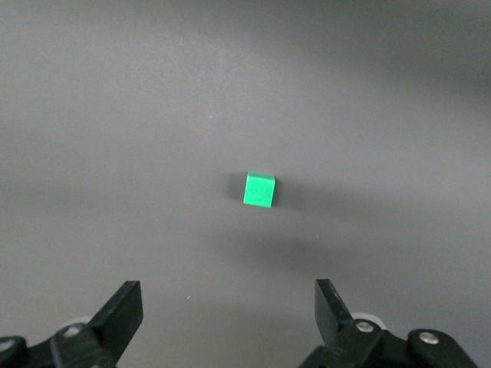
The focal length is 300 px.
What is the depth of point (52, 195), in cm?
41.7
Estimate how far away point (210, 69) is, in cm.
37.5
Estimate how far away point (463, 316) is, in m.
0.425
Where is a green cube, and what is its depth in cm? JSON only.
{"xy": [259, 184], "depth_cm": 37.0}
